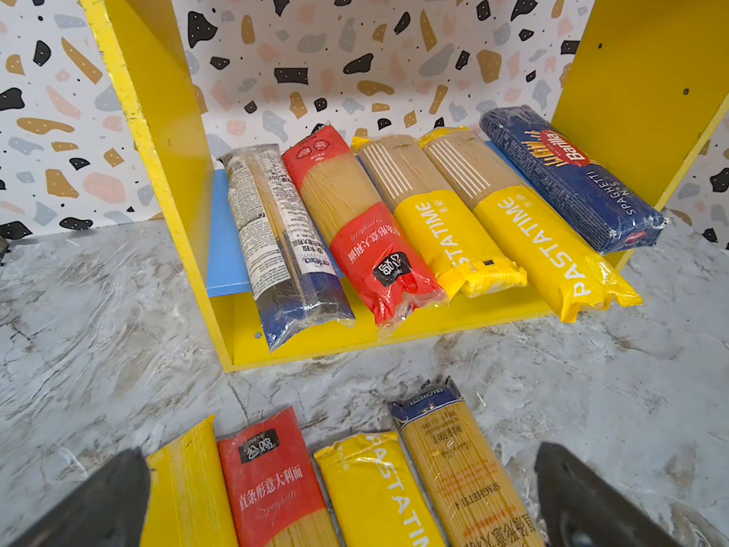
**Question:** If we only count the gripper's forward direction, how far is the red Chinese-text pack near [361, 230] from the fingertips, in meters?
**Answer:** 0.284 m

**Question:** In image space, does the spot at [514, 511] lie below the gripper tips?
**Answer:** yes

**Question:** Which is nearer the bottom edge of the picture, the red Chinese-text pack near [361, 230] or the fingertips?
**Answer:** the fingertips

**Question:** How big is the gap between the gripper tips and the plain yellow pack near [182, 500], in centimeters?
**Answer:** 34.2 cm

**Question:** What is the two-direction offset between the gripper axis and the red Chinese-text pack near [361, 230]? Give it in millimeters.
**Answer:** right 20 mm; down 63 mm

